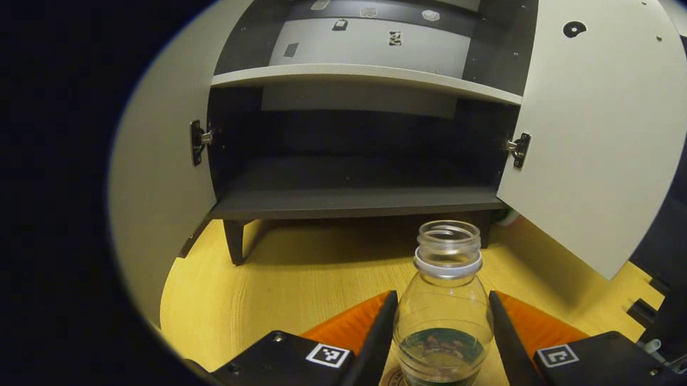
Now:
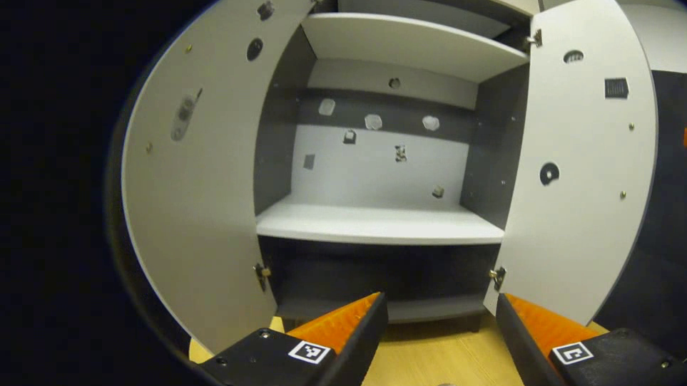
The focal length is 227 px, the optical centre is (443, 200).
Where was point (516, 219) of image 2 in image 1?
[539, 75]
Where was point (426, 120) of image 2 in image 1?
[426, 12]
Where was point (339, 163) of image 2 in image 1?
[325, 48]
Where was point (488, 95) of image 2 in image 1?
[491, 2]
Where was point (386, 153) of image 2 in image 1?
[379, 38]
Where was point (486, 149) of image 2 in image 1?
[489, 43]
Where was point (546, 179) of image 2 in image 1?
[571, 33]
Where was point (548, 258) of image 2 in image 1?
[589, 109]
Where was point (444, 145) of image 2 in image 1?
[444, 35]
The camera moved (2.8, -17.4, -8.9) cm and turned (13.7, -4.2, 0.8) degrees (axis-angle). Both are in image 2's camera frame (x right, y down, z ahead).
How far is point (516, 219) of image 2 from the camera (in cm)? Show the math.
Same point in image 1: (539, 75)
Lens distortion: too large to triangulate
Estimated depth ≈ 38.9 cm
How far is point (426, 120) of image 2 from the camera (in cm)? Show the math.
Same point in image 1: (426, 12)
Lens distortion: too large to triangulate
Estimated depth ≈ 58.7 cm
